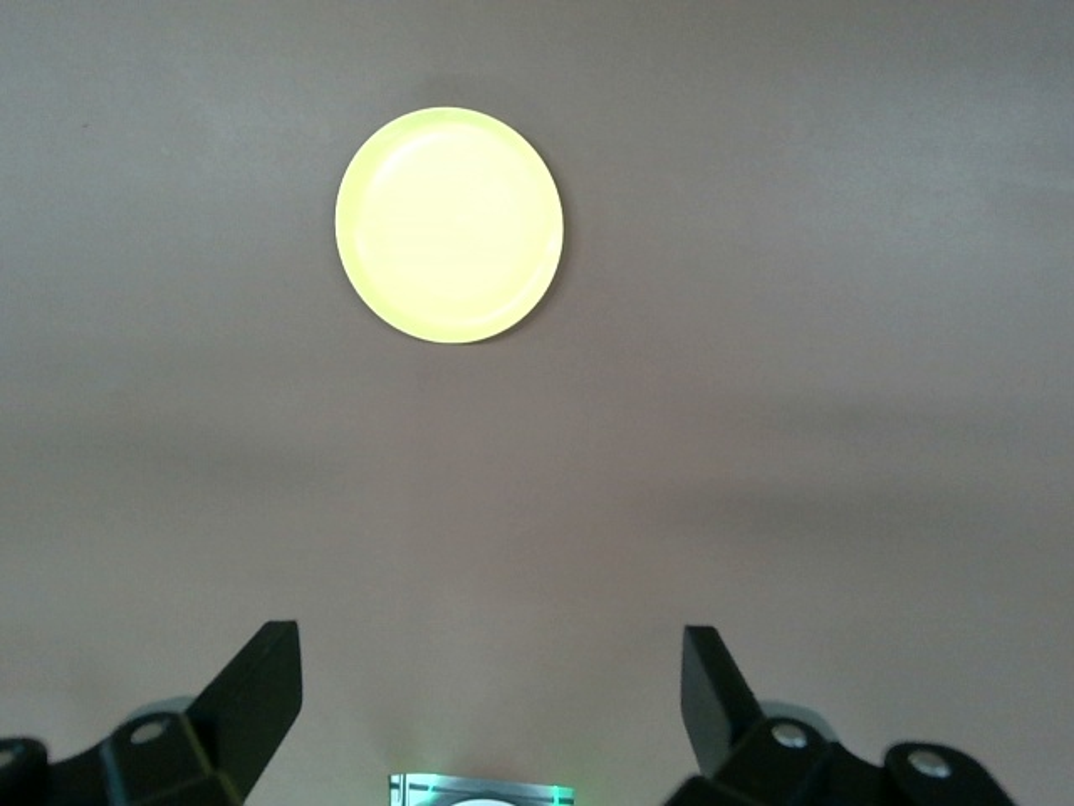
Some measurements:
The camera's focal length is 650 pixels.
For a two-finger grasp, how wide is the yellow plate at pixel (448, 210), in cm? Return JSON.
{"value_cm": 18.7}
